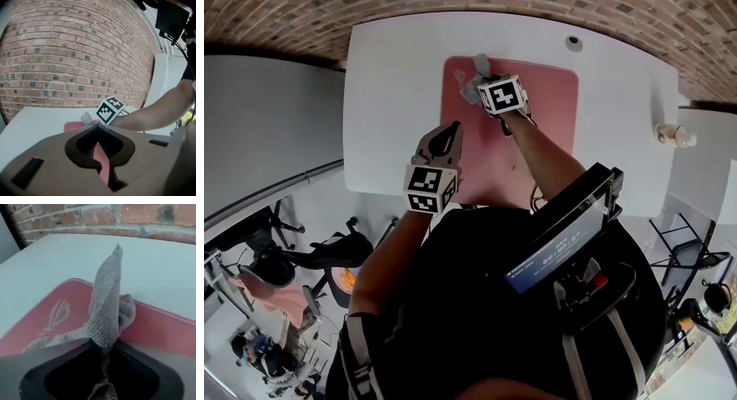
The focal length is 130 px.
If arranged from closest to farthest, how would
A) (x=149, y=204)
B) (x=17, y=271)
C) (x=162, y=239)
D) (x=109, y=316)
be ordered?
(x=109, y=316) < (x=149, y=204) < (x=162, y=239) < (x=17, y=271)

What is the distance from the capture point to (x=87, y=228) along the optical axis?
1.103ft

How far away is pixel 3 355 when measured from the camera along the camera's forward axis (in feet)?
0.499

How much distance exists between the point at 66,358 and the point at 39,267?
0.256 metres

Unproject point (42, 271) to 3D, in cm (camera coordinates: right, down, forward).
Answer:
(-12.0, -6.2, 26.2)

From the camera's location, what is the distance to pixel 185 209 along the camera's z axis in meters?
0.160

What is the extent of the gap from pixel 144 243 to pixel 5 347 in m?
0.291

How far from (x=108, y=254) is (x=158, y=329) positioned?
17.1 cm

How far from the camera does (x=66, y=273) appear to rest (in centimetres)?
23.1

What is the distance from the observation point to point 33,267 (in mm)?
292

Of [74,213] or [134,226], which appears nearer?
[134,226]

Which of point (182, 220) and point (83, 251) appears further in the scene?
point (83, 251)

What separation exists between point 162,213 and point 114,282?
8.18 inches

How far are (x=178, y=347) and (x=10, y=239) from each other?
2.736 feet

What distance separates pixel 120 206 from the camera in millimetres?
229

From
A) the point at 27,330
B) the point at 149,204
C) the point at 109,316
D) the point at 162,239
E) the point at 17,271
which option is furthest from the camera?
the point at 17,271

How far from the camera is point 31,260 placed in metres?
0.327

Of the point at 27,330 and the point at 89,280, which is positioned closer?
the point at 27,330

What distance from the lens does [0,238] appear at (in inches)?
21.64

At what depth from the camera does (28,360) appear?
0.071m

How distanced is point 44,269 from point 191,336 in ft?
0.914

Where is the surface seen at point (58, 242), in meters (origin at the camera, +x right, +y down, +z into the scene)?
(-0.123, -0.179, 0.361)

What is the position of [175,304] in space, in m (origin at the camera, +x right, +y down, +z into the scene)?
(0.086, 0.005, 0.131)
